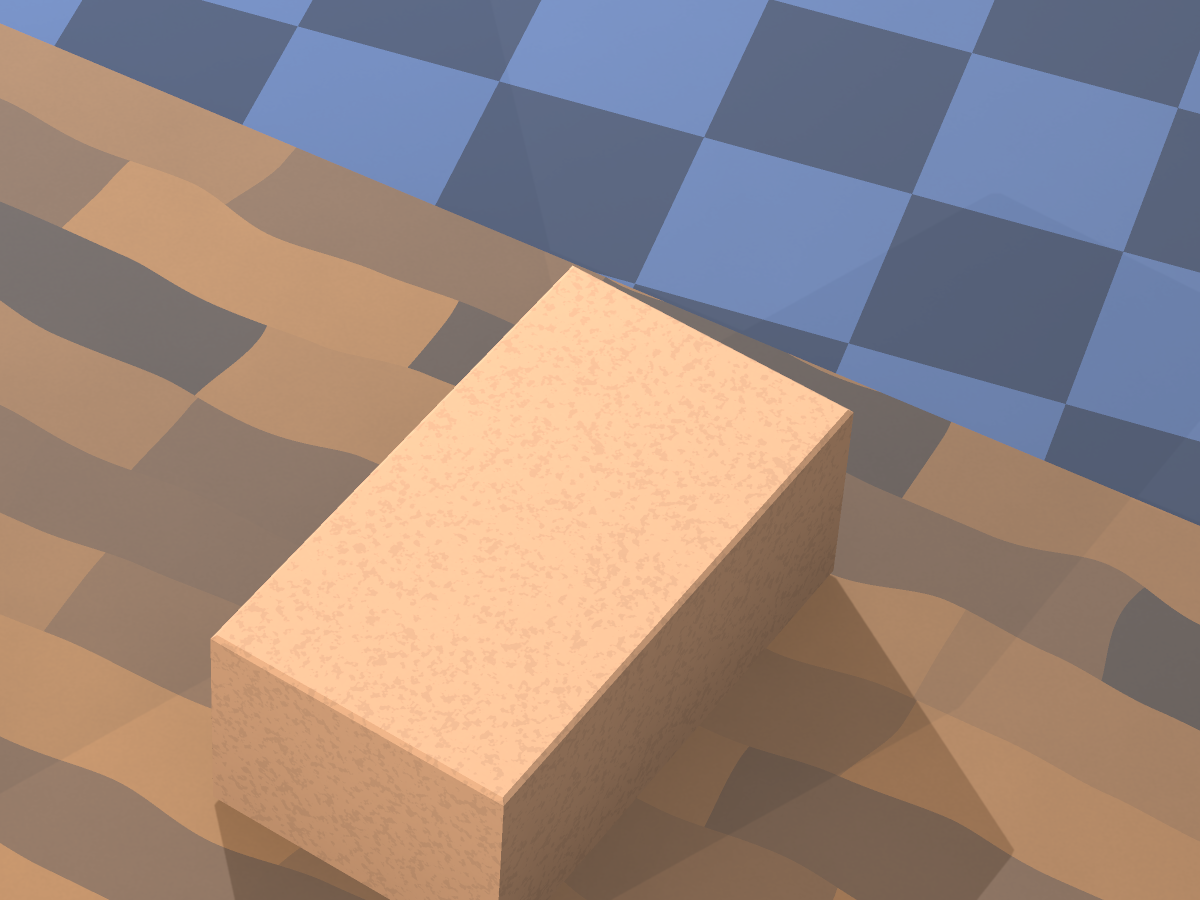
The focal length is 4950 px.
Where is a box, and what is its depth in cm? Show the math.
Location: (528, 603)
Endpoints: (308, 851), (740, 353)
Size in pixels = √((740 − 308)² + (851 − 353)²) = 659 px
Real size ≈ 11.5 cm
Depth = focal length × real size ÷ size in pixels = 4950 × 11.5 ÷ 659 = 86.4 cm
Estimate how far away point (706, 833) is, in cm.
84.9
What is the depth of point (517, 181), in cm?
95.3
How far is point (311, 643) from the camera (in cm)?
81.6
